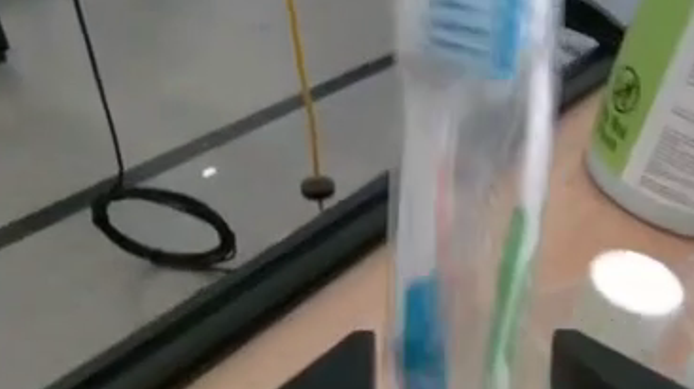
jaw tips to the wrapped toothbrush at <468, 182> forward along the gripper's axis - 2.2 cm
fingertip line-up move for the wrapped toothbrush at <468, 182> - Right: 0.2 cm, up: 2.5 cm
